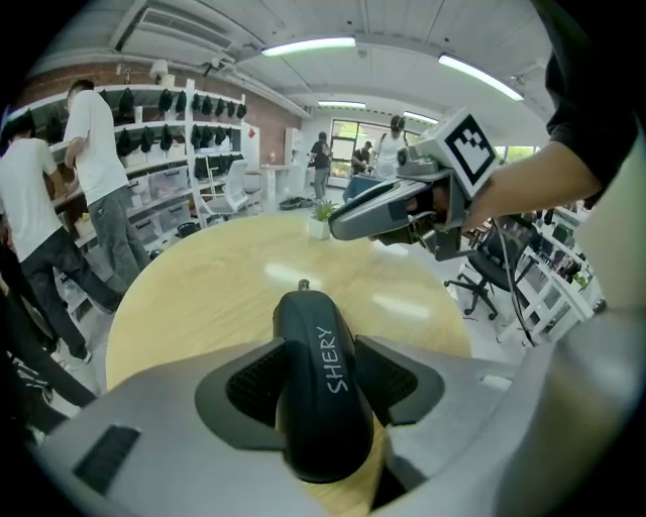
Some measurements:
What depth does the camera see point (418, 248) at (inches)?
I'd say 85.6 inches.
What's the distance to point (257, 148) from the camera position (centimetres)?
I'd estimate 252.0 centimetres.
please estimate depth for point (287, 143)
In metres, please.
Point (287, 143) sits about 4.255 metres away.
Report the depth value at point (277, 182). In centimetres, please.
That's 404.9 centimetres.
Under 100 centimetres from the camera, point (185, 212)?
no
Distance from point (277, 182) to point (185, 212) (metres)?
approx 3.030 metres
